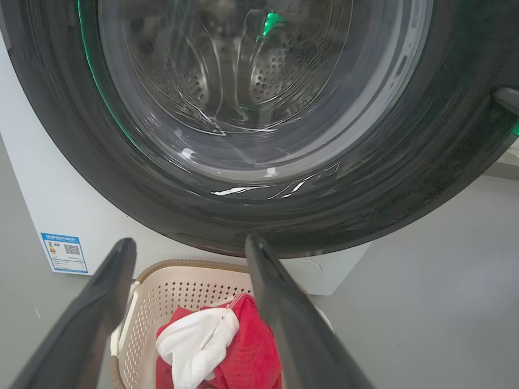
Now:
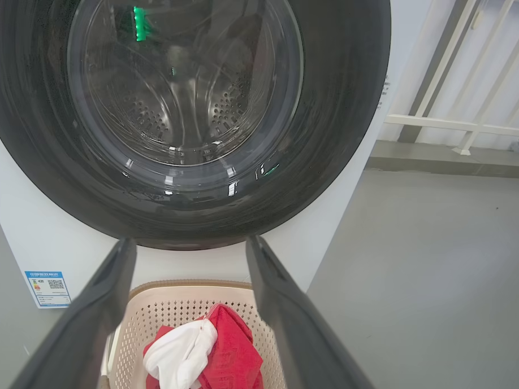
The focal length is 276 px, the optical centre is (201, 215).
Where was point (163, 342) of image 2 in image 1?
[179, 326]
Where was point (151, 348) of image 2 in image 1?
[166, 330]
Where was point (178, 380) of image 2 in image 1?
[192, 370]
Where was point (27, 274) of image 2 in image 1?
[43, 235]
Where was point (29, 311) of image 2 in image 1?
[43, 274]
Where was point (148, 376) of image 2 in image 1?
[159, 358]
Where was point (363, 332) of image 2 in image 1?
[390, 339]
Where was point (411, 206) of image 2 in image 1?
[456, 208]
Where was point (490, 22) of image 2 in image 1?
out of view
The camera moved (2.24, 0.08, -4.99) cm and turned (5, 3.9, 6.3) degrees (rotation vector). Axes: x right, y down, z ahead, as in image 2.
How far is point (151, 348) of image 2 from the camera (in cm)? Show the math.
Match in image 1: (166, 330)
Lens distortion: small
With the camera's turn undone = (166, 330) rotated by (-5, -3.9, -6.3) degrees = (160, 365)
Shift in y = 365 - 348 = 17 px
Pixels from centre = 365 - 215 = 150 px
Depth = (focal length * move down - pixels from centre * move ahead) / shift = (276 * 0.08 - 150 * (-4.99)) / 17 = (22.08 - (-748.5)) / 17 = 770.58 / 17 = 45.3 cm
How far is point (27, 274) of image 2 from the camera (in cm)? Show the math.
Match in image 1: (43, 235)
Lens distortion: small
With the camera's turn undone = (43, 235) rotated by (-5, -3.9, -6.3) degrees = (19, 280)
Shift in x = 19 - 27 = -8 px, too small to triangulate
Estimated depth ~ 51.3 cm
